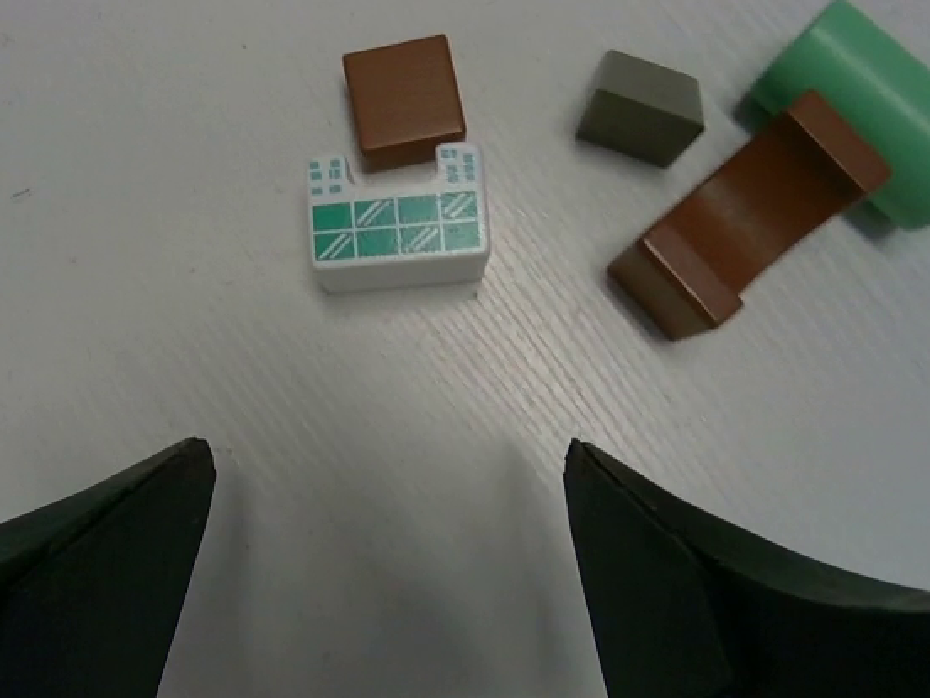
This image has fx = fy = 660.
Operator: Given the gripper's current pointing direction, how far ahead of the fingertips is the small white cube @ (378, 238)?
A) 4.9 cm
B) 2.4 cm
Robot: A
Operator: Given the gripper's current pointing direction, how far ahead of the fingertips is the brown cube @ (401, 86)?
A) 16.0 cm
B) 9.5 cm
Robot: B
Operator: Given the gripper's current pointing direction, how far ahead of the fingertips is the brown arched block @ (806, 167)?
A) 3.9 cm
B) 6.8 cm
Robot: B
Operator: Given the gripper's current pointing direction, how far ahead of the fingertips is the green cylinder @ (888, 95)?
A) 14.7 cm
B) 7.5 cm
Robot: B
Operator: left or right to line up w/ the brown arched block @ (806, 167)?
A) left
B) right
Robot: B
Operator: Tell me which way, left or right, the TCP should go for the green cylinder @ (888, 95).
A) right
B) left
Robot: A
